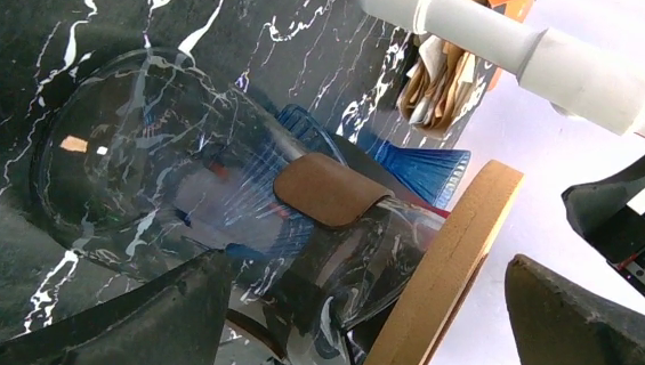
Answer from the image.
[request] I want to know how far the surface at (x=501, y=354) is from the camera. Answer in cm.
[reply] Approximately 83.6 cm
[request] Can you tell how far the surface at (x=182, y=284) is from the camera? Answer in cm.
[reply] Approximately 11.3 cm
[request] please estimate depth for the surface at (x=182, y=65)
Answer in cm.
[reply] Approximately 19.0 cm
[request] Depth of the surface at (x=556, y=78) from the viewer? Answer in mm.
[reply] Approximately 237 mm
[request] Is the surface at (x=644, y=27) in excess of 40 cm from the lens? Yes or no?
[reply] Yes
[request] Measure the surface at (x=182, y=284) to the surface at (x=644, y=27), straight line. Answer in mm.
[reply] Approximately 1005 mm
